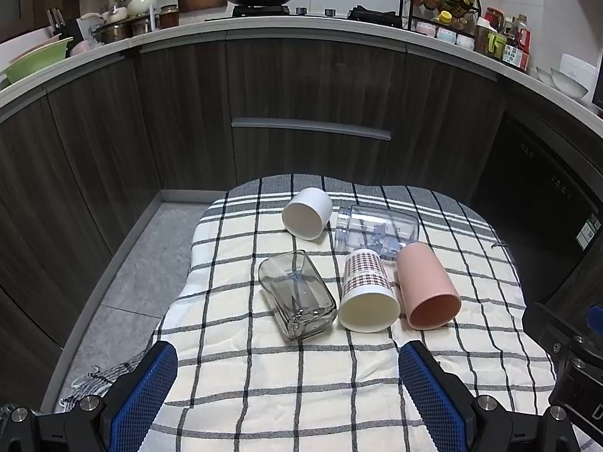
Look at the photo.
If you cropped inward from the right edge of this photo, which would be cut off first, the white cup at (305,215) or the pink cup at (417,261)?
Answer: The pink cup
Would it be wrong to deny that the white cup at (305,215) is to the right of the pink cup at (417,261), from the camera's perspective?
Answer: No
